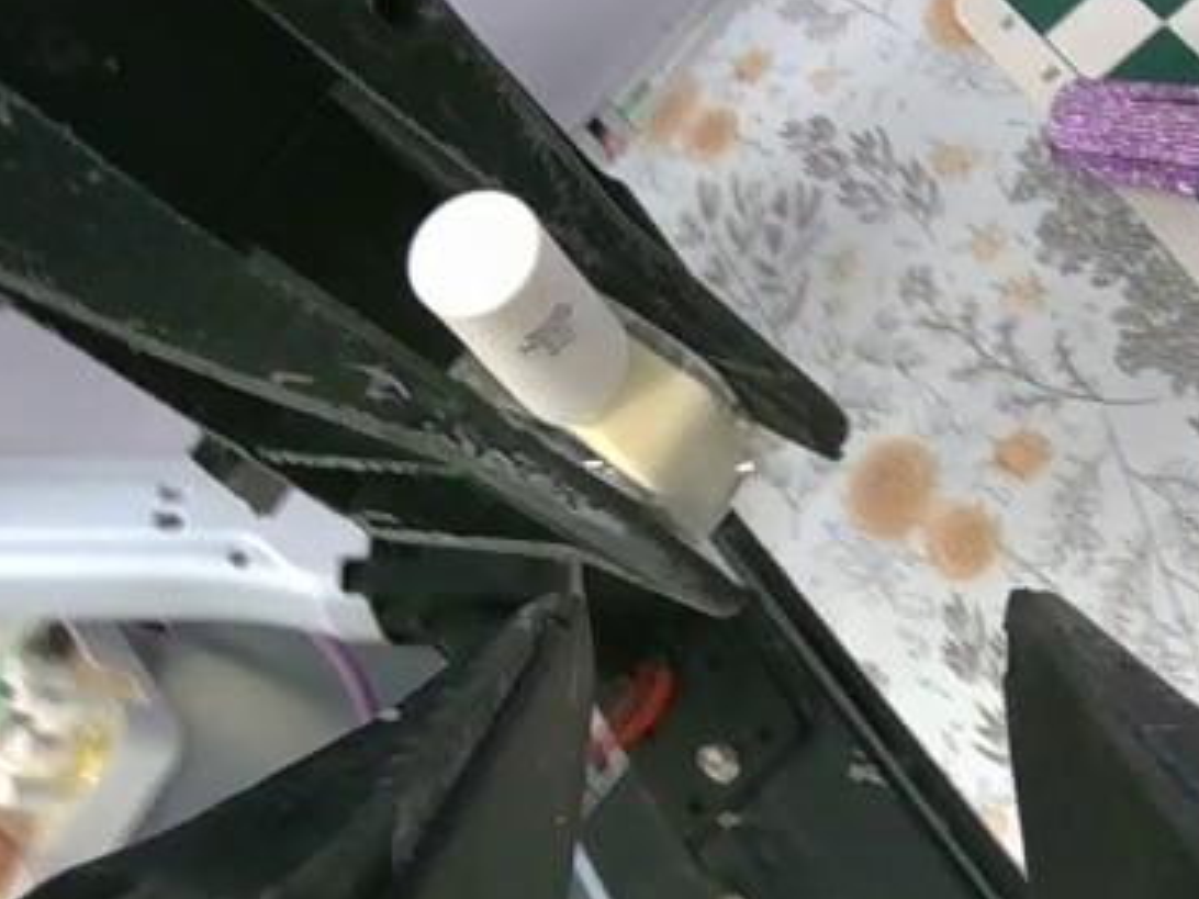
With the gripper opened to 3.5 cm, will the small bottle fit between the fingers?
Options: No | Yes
Yes
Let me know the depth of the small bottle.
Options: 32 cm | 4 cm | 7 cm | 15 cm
15 cm
